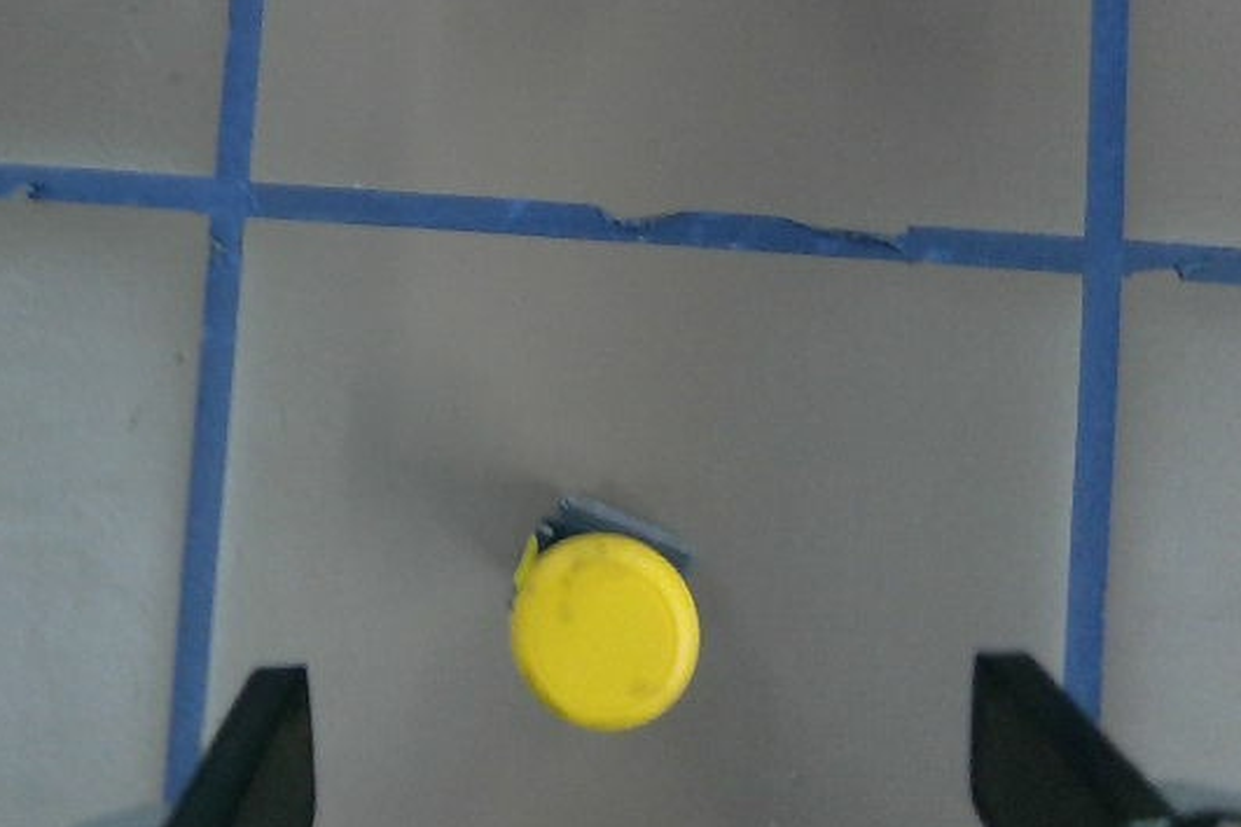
[request] The yellow button: how wide? A rough figure will do.
[reply] Best guess: 38 millimeters.
[request] What's the distance from my viewpoint to the yellow button? A rough figure will do.
[reply] Maybe 220 millimeters.
